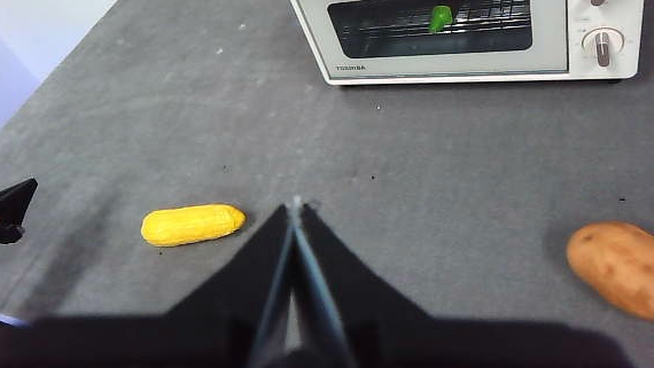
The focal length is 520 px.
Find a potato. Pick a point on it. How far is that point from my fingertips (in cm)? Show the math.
Where the fingertips would meet: at (295, 216), depth ≈ 13.4 cm
Potato: at (609, 252), depth ≈ 41.5 cm
Forward = object depth - fingertip depth = 41.5 - 13.4 = 28.1 cm
Right of the fingertips ≈ 25.0 cm
Down from the fingertips ≈ 8.3 cm
Total distance = √(forward² + right² + down²) = √(28.1² + 25.0² + 8.3²) = 38.5 cm
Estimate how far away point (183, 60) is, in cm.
93.7
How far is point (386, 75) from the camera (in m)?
0.668
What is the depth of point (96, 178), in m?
0.786
